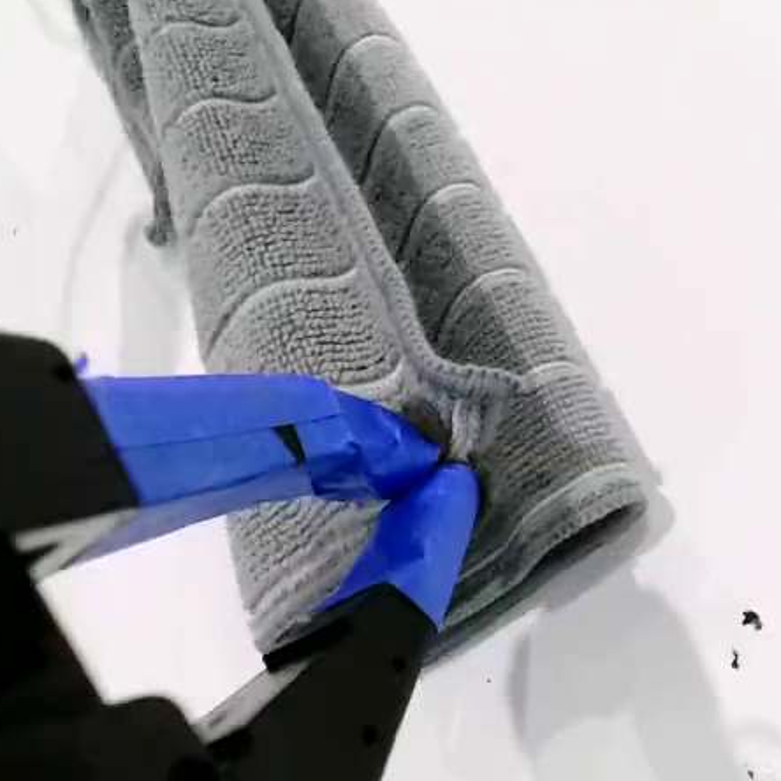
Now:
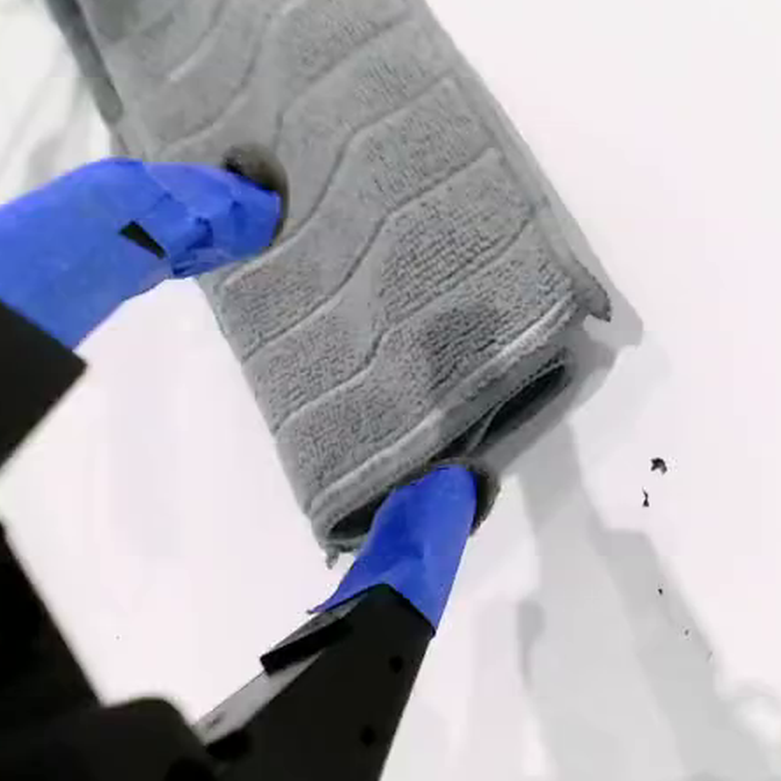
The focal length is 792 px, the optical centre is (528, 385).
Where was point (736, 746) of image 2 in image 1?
out of view
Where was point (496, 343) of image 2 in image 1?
moved
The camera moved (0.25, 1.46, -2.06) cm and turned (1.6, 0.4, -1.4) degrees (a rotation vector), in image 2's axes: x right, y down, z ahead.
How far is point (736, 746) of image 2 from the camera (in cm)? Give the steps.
In image 1: out of view, so can't triangulate
Depth ≈ 17.8 cm
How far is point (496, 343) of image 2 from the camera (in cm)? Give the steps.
In image 1: it moved, so can't triangulate
Depth ≈ 17.8 cm
